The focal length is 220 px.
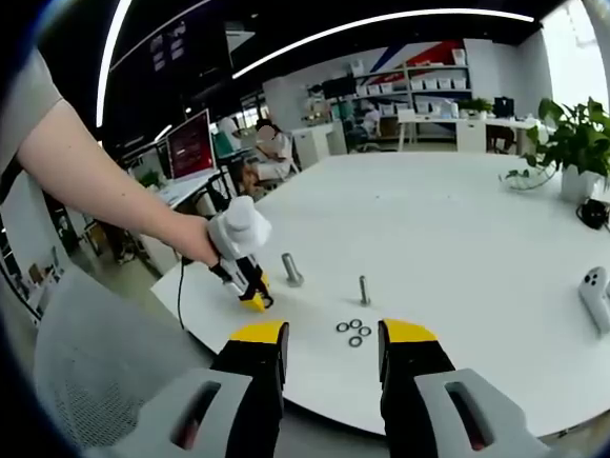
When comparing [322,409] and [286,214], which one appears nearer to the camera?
[322,409]

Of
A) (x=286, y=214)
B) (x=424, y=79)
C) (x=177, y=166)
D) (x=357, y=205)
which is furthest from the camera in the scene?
(x=424, y=79)

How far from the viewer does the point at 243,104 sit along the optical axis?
5627mm

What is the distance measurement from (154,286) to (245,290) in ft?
1.38

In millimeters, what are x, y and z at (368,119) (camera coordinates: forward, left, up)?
(4501, -1417, 2510)

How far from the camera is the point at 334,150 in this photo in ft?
13.27

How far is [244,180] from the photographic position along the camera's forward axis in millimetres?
2894

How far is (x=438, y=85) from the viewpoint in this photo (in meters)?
3.61

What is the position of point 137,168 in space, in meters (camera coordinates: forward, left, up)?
(3.965, 3.965, 1.348)

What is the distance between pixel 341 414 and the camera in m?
0.19

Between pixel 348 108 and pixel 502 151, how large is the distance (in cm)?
310.2

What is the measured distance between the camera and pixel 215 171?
0.76 metres

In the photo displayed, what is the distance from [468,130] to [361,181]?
8.101 ft

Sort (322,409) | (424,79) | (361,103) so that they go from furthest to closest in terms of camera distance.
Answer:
(361,103) > (424,79) > (322,409)

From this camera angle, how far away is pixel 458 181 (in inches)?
24.38

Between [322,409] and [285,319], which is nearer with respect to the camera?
[322,409]

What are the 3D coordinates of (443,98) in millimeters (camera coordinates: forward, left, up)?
(3702, -3092, 3000)

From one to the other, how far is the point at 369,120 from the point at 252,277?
508.9 cm

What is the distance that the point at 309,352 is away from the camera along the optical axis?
28.5 cm

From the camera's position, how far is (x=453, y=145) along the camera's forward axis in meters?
3.62

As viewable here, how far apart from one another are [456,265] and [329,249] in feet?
0.90

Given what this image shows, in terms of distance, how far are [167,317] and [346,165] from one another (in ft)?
3.22
